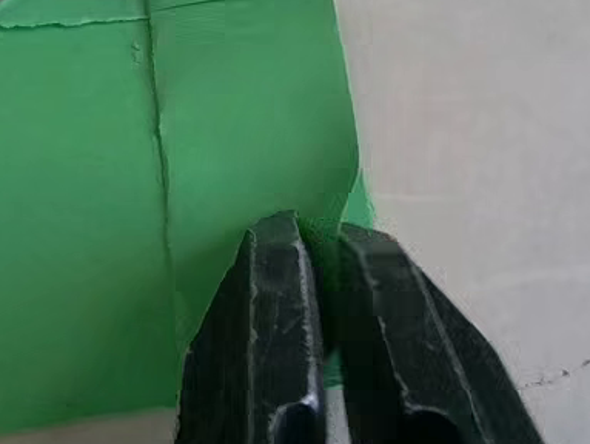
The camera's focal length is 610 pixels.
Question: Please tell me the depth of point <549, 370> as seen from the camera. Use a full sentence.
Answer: The camera is separated from point <549, 370> by 4.1 inches.

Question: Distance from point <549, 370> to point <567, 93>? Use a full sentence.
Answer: The distance from point <567, 93> to point <549, 370> is 2.3 inches.

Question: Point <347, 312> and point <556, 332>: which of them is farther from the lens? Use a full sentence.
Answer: Comparing point <556, 332> and point <347, 312>, the more distant object is point <556, 332>.

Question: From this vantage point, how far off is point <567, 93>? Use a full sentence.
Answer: Relative to the camera, point <567, 93> sits at a depth of 5.0 inches.

